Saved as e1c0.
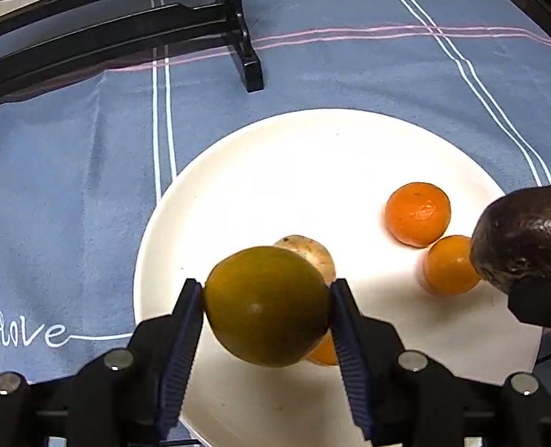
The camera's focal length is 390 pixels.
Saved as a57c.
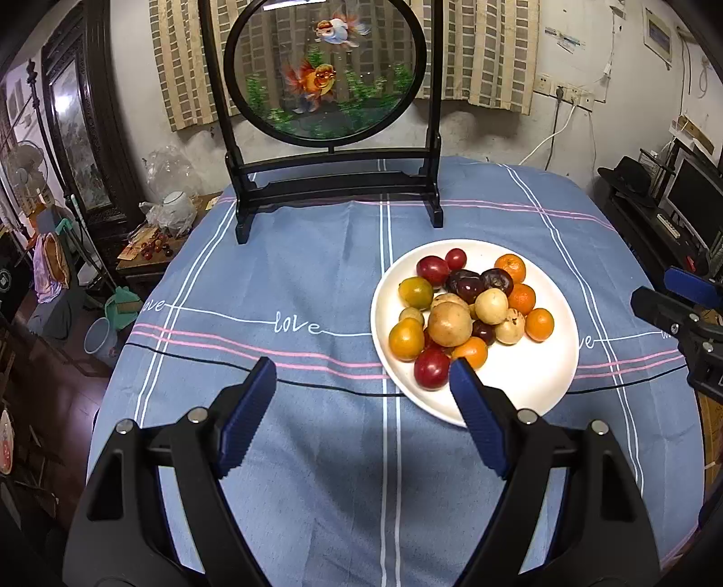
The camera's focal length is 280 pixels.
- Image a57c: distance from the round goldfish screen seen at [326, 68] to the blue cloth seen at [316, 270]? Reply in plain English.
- It's about 0.305m.
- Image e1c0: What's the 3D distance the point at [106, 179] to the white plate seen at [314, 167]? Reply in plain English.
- Around 0.162m.
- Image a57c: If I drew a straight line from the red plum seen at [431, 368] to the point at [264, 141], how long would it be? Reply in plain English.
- roughly 1.127m
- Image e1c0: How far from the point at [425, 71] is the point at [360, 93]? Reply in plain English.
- approx 0.080m
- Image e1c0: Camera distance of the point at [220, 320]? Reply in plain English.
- Roughly 0.110m.
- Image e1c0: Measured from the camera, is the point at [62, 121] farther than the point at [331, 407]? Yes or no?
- yes
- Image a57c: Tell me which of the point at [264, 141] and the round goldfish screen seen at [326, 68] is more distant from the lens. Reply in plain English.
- The point at [264, 141] is further away.
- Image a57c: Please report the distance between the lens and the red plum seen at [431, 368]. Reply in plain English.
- The depth is 0.242m.
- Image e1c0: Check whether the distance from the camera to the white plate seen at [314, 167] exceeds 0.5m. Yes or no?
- no
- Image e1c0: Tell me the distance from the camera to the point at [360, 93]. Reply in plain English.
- The point at [360, 93] sits about 0.331m away.
